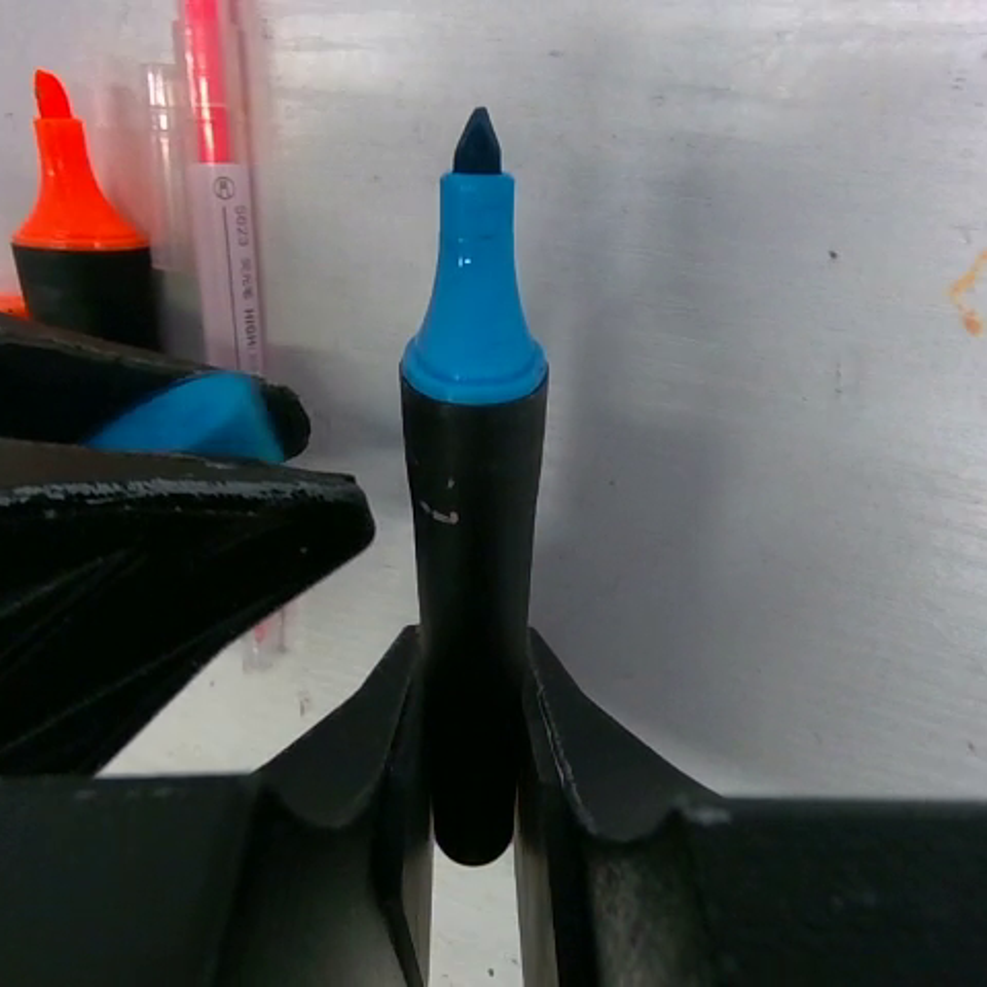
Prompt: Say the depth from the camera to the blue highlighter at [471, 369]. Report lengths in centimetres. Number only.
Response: 8.3

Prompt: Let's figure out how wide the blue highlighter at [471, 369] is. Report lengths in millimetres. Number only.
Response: 14

